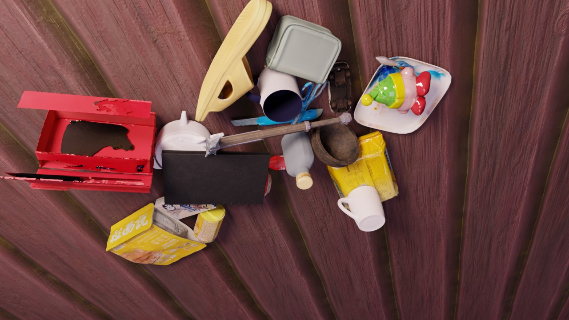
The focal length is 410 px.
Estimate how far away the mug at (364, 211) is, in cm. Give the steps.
Edges: (352, 189), (379, 228)
Actual span ≈ 11.8 cm
Span in pixels = √((379 − 352)² + (228 − 189)²) = 47 px
Depth = focal length × actual span ÷ span in pixels = 410 × 11.8 ÷ 47 = 102.9 cm
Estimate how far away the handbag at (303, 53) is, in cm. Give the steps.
Edges: (272, 37), (336, 59)
Actual span ≈ 13.2 cm
Span in pixels = √((336 − 272)² + (59 − 37)²) = 68 px
Depth = focal length × actual span ÷ span in pixels = 410 × 13.2 ÷ 68 = 79.6 cm
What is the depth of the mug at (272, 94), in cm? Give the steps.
Edges: (257, 83), (302, 107)
Actual span ≈ 10.3 cm
Span in pixels = √((302 − 257)² + (107 − 83)²) = 51 px
Depth = focal length × actual span ÷ span in pixels = 410 × 10.3 ÷ 51 = 82.8 cm
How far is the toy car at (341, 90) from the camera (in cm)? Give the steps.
Edges: (337, 61), (340, 112)
Actual span ≈ 11.0 cm
Span in pixels = √((340 − 337)² + (112 − 61)²) = 51 px
Depth = focal length × actual span ÷ span in pixels = 410 × 11.0 ÷ 51 = 88.4 cm
